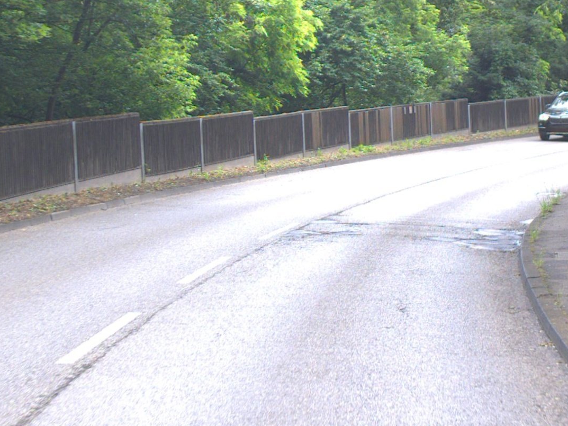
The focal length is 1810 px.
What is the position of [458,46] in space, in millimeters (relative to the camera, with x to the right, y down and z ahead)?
(5553, -5263, 57603)

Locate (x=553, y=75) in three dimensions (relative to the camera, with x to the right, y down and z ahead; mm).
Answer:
(10307, -5209, 69518)

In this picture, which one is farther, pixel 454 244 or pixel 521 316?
pixel 454 244

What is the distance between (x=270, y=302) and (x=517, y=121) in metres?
47.0

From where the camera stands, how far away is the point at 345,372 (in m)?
11.7

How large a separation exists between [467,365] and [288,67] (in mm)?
33602

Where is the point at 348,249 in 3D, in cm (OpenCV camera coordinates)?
(78, 44, 2197)

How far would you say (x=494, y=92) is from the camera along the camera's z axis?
6763 cm

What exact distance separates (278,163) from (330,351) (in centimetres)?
2790

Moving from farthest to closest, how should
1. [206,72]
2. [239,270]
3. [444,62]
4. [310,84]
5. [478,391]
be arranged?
[444,62] > [310,84] > [206,72] > [239,270] > [478,391]

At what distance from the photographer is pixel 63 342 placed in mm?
12982

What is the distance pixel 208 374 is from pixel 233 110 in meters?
33.8

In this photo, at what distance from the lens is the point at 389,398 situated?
10656 millimetres

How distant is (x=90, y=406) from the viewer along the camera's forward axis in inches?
401

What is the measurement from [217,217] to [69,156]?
8.15 ft

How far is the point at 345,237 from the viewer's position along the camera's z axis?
23.7 metres

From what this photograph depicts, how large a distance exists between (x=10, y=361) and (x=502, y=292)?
6.96 m

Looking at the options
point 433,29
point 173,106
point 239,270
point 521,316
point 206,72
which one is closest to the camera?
point 521,316

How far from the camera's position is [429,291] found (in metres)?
17.4

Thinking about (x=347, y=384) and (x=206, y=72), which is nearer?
(x=347, y=384)

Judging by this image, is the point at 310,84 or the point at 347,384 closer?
the point at 347,384

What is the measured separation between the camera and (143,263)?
19.6 meters

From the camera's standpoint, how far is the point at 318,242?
75.7 ft
